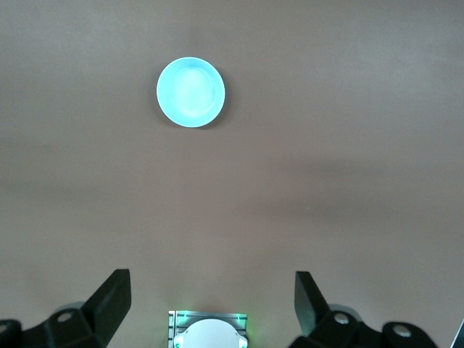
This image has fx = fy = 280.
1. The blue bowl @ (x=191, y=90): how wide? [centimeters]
Approximately 12.1 cm.
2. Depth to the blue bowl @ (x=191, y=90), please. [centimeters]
That's 53.2 cm.
